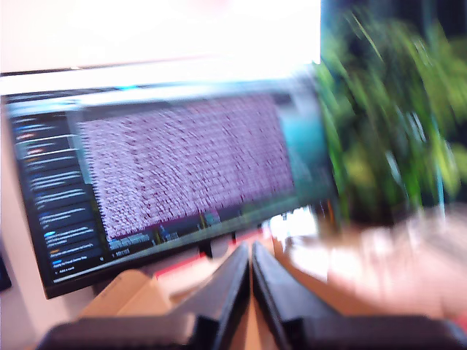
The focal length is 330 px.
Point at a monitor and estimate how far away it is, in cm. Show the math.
Position in the image: (136, 173)
Opposite edges: (21, 190), (322, 127)
Size in pixels = √((322 - 21)² + (190 - 127)²) = 308 px
Physical size ≈ 54.3 cm
Depth = focal length · physical size / size in pixels = 330 · 54.3 / 308 = 58.2 cm
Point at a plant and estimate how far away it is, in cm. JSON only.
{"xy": [392, 85], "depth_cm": 82.6}
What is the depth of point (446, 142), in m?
0.78
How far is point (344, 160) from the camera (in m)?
0.79
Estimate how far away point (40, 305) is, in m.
0.57
